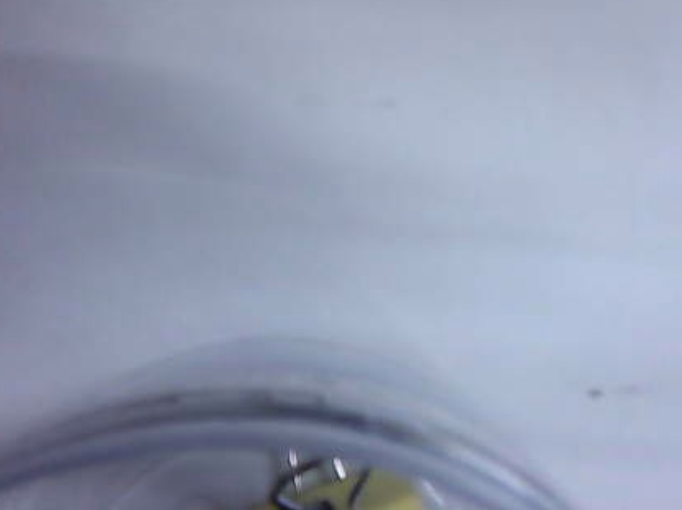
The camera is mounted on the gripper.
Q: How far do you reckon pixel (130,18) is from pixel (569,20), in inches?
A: Roughly 3.0 in.
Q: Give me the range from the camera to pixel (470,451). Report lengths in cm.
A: Roughly 12.8 cm.
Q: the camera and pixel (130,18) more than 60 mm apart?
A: Yes.
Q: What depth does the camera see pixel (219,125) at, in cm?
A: Roughly 12.8 cm.
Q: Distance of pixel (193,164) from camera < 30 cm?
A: Yes.
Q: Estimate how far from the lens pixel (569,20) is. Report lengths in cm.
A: Roughly 12.9 cm.
